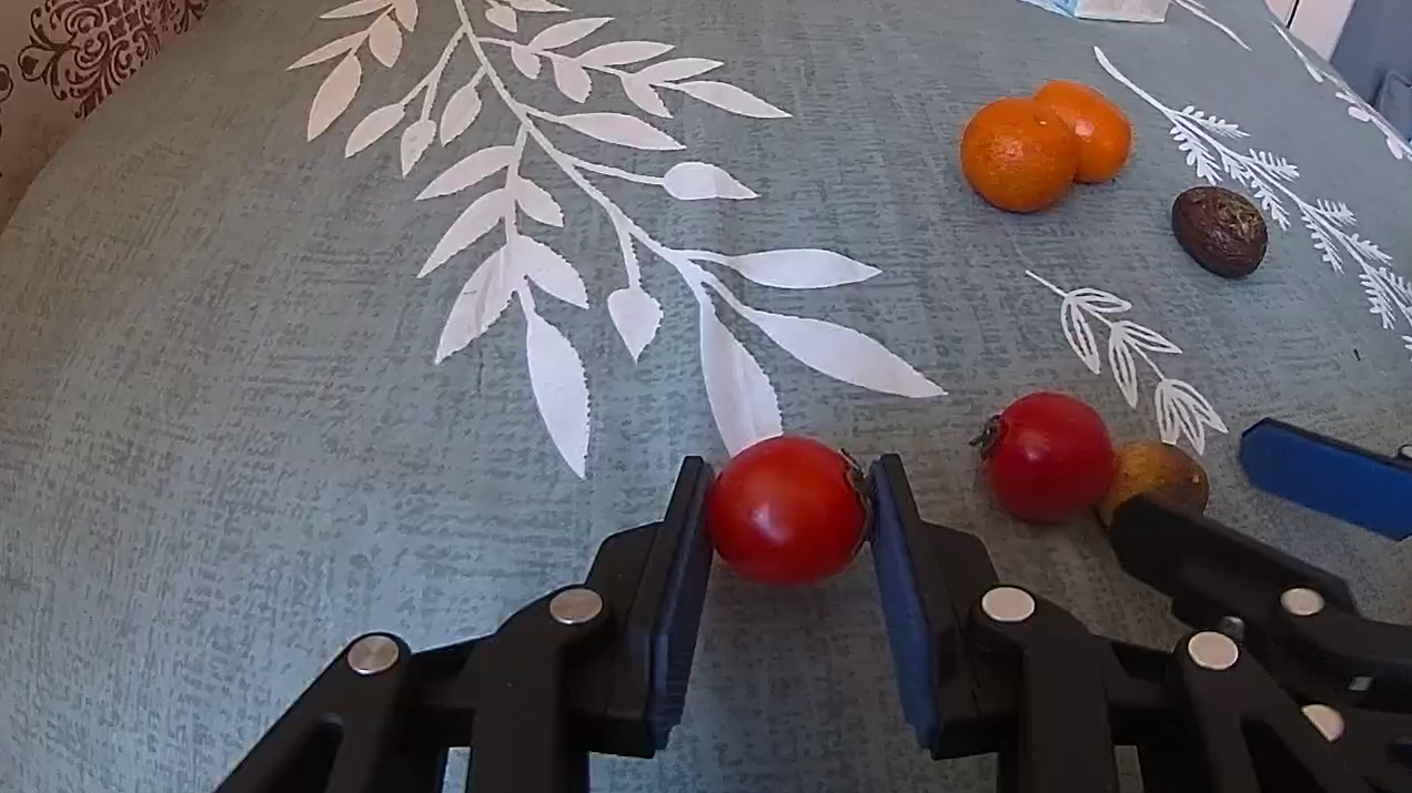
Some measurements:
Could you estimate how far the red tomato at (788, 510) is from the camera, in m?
Somewhere near 0.105 m.

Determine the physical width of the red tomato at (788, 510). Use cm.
It's about 2.7 cm across.

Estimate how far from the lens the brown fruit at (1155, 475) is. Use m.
Roughly 0.133 m from the viewpoint.

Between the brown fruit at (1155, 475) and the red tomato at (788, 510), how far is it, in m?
Looks like 0.085 m.

